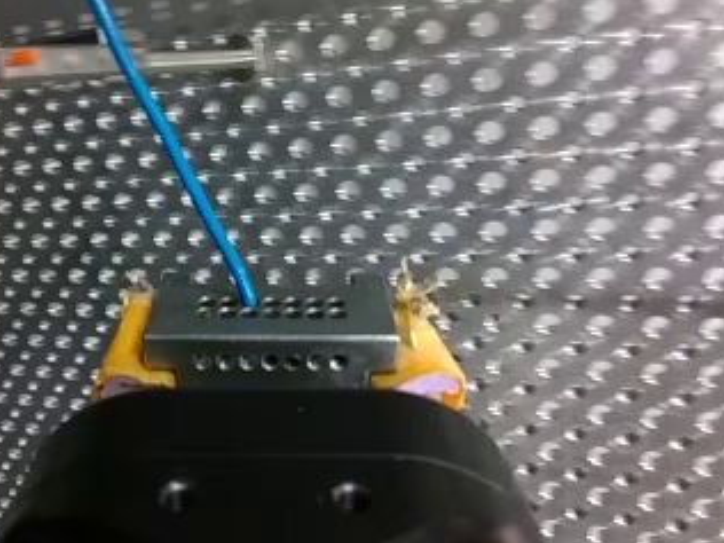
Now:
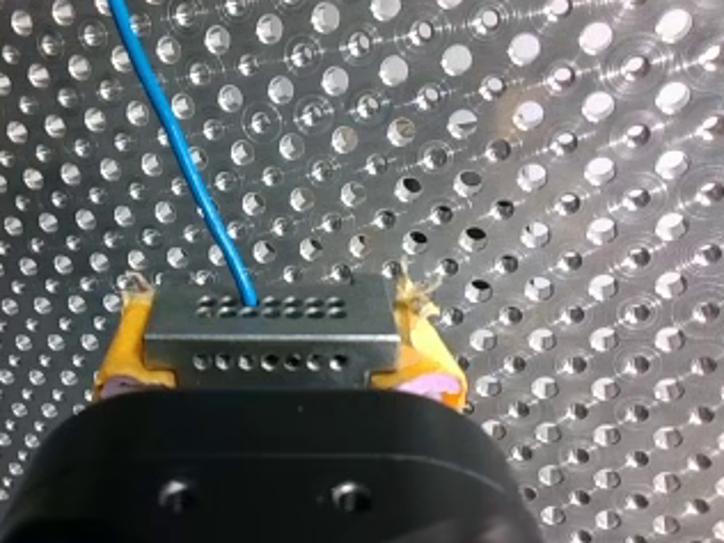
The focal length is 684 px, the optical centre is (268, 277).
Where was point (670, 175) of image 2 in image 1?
[545, 493]
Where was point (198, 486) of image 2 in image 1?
on the gripper
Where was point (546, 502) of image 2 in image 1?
out of view
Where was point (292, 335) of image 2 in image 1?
moved
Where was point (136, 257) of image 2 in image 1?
hidden
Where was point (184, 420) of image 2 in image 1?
on the gripper
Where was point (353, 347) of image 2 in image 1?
moved
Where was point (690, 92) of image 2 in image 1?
[557, 447]
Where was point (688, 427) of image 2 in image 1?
out of view
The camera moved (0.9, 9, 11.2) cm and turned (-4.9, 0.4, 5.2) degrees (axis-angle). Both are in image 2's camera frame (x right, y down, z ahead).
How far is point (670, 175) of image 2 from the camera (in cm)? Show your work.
Same point in image 1: (545, 493)
Lens distortion: small
Corrected for the turn = (545, 493) rotated by (4.9, -0.4, -5.2) degrees = (549, 405)
Shift in y = 405 − 175 = 230 px
Pixels from centre = 405 − 277 = 128 px
Depth = (focal length × move down − pixels from centre × move ahead) ÷ shift = (684 × 9 − 128 × 11.2) ÷ 230 = (6156 − 1433.6) ÷ 230 = 4722.4 ÷ 230 = 20.5 cm
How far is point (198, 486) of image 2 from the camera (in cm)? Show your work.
Same point in image 1: it moves with the camera, so can't triangulate
Depth by eye ≈ 7.5 cm
